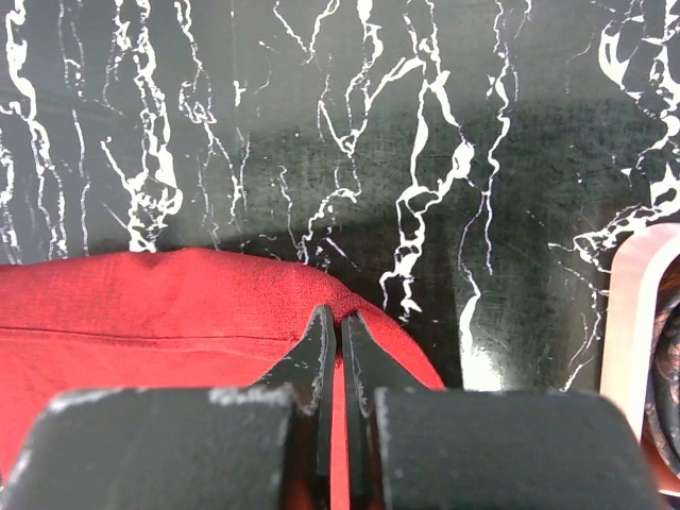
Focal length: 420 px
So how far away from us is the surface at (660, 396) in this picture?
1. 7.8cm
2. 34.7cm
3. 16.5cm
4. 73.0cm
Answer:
3.
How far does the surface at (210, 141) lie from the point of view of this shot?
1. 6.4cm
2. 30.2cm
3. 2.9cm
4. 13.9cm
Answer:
2.
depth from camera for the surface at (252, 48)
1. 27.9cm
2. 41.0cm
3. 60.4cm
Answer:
1.
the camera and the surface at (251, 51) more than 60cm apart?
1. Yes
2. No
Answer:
2.
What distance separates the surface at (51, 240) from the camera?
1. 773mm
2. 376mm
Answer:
2.
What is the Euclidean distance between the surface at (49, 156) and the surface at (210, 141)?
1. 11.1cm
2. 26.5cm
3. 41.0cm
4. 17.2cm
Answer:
4.
